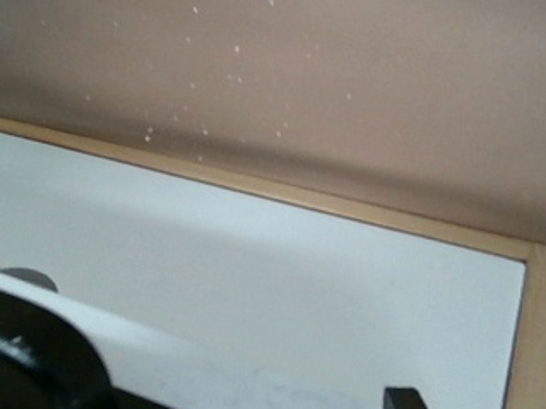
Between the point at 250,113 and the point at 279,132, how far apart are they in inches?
0.57

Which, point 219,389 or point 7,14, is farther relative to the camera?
point 7,14

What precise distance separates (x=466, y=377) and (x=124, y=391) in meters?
0.099

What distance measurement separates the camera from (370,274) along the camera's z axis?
23.8cm

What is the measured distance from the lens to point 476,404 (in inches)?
7.58

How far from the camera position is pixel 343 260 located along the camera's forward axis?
0.804ft

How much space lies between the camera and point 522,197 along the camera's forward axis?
0.247 meters

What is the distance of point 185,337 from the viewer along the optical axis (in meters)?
0.213

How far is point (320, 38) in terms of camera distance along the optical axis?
9.60 inches

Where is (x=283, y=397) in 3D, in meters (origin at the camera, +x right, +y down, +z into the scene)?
(0.003, 0.055, 0.192)

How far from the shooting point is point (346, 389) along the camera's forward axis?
0.197m

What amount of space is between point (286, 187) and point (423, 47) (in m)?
0.086

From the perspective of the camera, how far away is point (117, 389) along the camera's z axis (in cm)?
18.2

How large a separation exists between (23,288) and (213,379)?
0.072 meters

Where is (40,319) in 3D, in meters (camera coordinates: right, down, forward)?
(-0.057, 0.028, 0.161)

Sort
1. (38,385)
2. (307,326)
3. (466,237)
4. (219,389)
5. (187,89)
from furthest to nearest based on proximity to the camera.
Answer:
(187,89) → (466,237) → (307,326) → (219,389) → (38,385)

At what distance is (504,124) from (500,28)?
0.035 meters

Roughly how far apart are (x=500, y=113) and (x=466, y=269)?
0.183 feet

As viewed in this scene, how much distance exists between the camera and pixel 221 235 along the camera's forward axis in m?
0.258

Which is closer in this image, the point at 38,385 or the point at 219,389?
the point at 38,385

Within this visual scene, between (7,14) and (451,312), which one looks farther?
(7,14)

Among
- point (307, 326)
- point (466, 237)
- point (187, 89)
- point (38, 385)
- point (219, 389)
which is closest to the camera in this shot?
point (38, 385)

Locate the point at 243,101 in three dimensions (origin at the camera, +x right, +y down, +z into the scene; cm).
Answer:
(-1.2, -4.3, 27.2)
